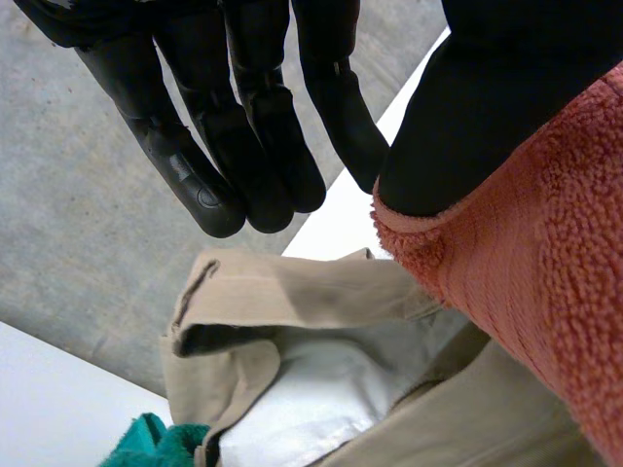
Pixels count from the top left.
I want to know how far the point at (50, 179) is from the camera. -> Approx. 18.5 inches
What distance is the point at (125, 223) from the camera at? -> Approx. 19.8 inches
Which is the closer of the two, the point at (409, 58) or the point at (45, 124)? -> The point at (45, 124)
the depth at the point at (125, 125)? -> Approx. 18.9 inches
How far does the camera sit from the point at (86, 260)? -> Approx. 19.7 inches
Next, the distance between the point at (124, 301) and the point at (50, 179). -> Approx. 7.1 inches
The point at (124, 301) is how far from the camera? -> Approx. 20.6 inches
